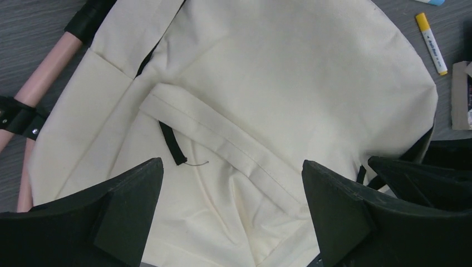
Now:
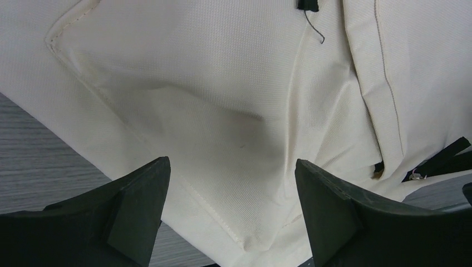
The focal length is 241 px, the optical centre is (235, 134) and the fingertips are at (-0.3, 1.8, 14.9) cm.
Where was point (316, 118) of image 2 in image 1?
[225, 199]
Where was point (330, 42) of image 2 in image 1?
[213, 159]
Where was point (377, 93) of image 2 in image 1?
[256, 174]
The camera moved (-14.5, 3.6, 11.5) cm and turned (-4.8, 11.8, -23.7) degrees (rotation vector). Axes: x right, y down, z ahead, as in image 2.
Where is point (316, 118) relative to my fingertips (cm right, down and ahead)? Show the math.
Match in image 1: (225, 199)
Lens distortion: small
Corrected for the turn = (225, 199) rotated by (4.8, -11.8, 23.7) degrees = (154, 160)
Parallax in x = 154 − 316 = -162 px
Pixels from centre = 154 − 235 = -81 px
Depth = (focal length × move right − pixels from centre × move ahead) ÷ parallax = (241 × (-14.5) − (-81) × 11.5) ÷ (-162) = (-3494.5 − (-931.5)) ÷ (-162) = -2563 ÷ (-162) = 15.8 cm
Right of the camera = (x − centre x) × depth ÷ focal length = (316 − 235) × 15.8 ÷ 241 = 5.3 cm
Down from the camera = (y − centre y) × depth ÷ focal length = (118 − 134) × 15.8 ÷ 241 = -1.0 cm
Offset = (right, down, depth) − fingertips = (5.3, -1.0, 15.8) − (-0.3, 1.8, 14.9) = (5.6, -2.8, 0.9) cm
Would closing now pinch that exact spot? no
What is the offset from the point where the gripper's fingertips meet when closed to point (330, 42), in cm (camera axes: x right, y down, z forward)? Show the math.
Match in image 1: (213, 159)
Lens distortion: small
Corrected for the turn = (213, 159) rotated by (4.8, -11.8, 23.7) degrees = (158, 118)
Parallax in x = 158 − 330 = -172 px
Pixels from centre = 158 − 235 = -77 px
Depth = (focal length × move right − pixels from centre × move ahead) ÷ parallax = (241 × (-14.5) − (-77) × 11.5) ÷ (-172) = (-3494.5 − (-885.5)) ÷ (-172) = -2609 ÷ (-172) = 15.2 cm
Right of the camera = (x − centre x) × depth ÷ focal length = (330 − 235) × 15.2 ÷ 241 = 6.0 cm
Down from the camera = (y − centre y) × depth ÷ focal length = (42 − 134) × 15.2 ÷ 241 = -5.8 cm
Offset = (right, down, depth) − fingertips = (6.0, -5.8, 15.2) − (-0.3, 1.8, 14.9) = (6.3, -7.6, 0.3) cm
Would closing now pinch that exact spot? no
